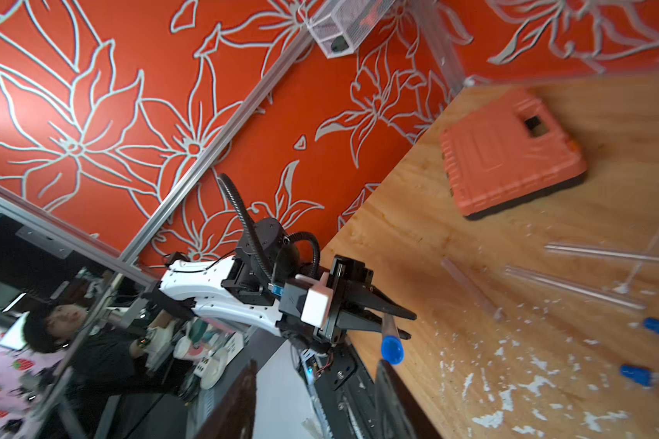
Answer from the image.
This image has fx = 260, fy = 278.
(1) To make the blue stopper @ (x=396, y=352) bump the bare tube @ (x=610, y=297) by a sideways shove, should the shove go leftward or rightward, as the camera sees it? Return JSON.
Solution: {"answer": "rightward"}
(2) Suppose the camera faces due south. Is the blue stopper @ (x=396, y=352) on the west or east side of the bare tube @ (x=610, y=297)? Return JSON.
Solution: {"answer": "east"}
